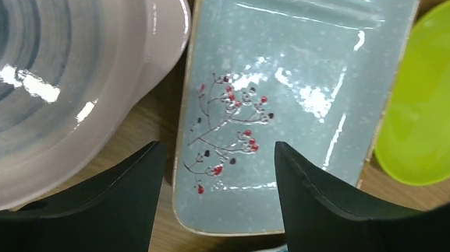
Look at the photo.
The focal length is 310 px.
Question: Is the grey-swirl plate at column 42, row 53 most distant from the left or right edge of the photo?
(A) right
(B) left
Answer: A

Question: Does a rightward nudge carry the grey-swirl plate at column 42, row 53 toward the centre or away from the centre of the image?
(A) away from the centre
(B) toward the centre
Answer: B

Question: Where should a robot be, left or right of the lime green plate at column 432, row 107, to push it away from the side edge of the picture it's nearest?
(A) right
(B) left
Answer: A

